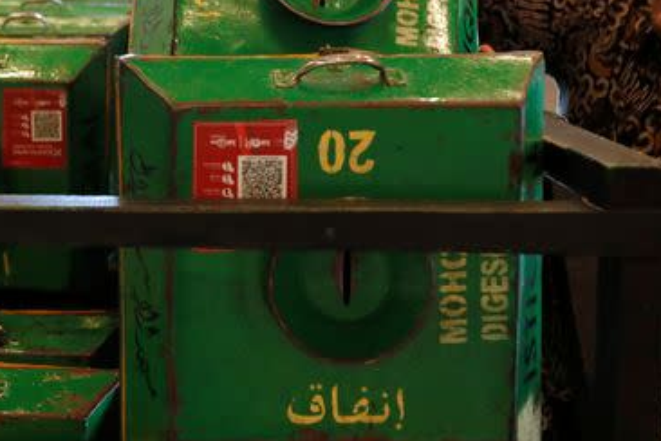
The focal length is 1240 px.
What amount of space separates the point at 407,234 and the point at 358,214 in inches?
1.8

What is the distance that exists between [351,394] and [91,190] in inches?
29.7

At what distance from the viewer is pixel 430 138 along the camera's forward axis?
1182 mm

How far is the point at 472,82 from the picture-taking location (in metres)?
1.21

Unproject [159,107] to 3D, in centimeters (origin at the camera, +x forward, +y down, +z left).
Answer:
(116, -11, 16)

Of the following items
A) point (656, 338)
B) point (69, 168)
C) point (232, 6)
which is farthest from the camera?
point (69, 168)

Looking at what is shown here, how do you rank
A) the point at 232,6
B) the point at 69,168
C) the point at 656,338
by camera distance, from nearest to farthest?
the point at 656,338 → the point at 232,6 → the point at 69,168

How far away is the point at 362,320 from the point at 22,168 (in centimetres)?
76

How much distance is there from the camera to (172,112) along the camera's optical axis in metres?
1.16

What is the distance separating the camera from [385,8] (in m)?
1.51

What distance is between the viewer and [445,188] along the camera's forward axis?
1.19 m

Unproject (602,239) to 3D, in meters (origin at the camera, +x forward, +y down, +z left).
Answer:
(1.10, 0.02, -0.23)

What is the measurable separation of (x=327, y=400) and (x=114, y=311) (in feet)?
2.14

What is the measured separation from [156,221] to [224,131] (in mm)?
134

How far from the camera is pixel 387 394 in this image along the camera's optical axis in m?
1.23

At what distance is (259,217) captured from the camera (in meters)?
1.06

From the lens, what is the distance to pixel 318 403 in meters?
1.22

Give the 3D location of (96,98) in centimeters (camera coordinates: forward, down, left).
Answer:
(183, -18, 35)

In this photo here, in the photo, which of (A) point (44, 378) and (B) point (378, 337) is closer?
(B) point (378, 337)

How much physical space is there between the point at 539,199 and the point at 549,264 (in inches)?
21.3

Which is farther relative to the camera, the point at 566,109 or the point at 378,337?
the point at 566,109

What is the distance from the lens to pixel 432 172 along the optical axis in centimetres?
119

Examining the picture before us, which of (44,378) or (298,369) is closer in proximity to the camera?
(298,369)
